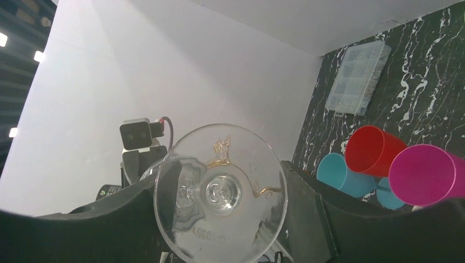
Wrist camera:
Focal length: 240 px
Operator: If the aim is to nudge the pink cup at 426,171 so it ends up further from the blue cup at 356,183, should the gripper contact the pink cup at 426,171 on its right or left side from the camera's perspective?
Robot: Left.
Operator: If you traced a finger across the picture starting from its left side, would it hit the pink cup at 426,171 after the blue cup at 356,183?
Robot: Yes.
